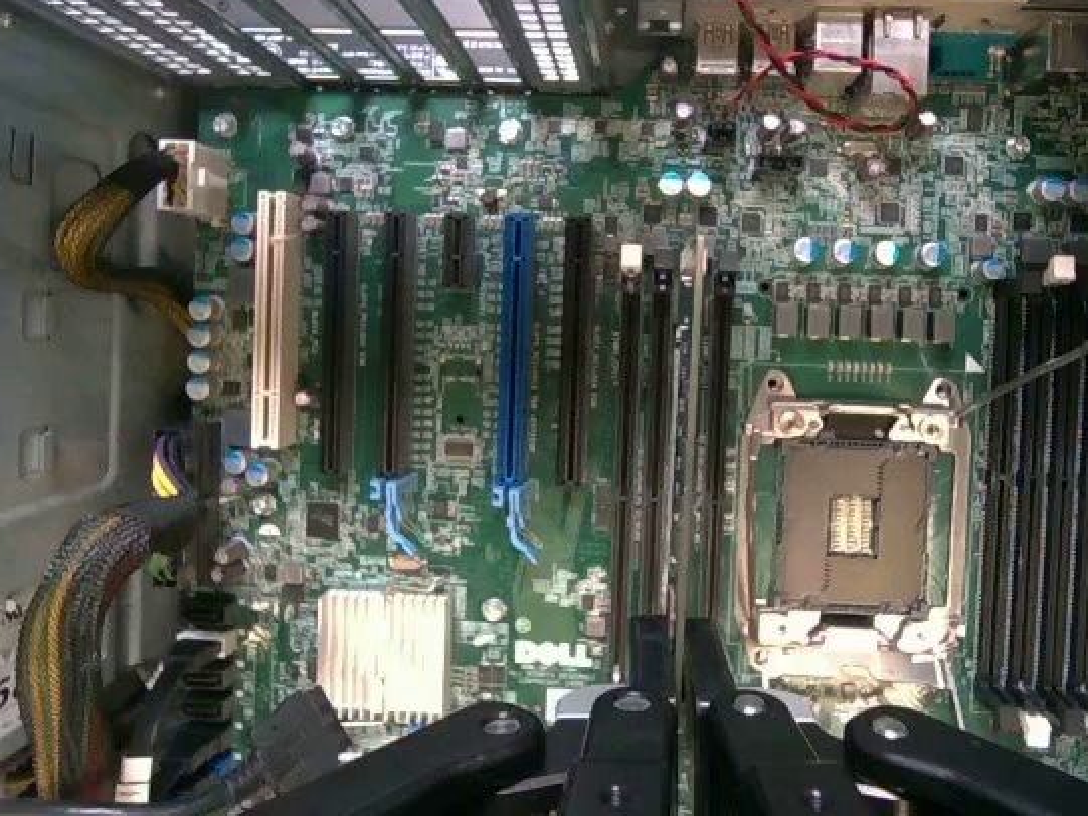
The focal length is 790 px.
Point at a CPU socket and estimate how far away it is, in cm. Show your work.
Location: (853, 525)
Endpoints: (844, 674), (857, 402)
Size in pixels = √((857 - 844)² + (674 - 402)²) = 272 px
True size ≈ 9.1 cm
Distance = focal length × true size / size in pixels = 790 × 9.1 / 272 = 26.4 cm
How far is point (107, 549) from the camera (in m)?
0.200
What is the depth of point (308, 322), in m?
0.275
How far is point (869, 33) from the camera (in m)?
0.241
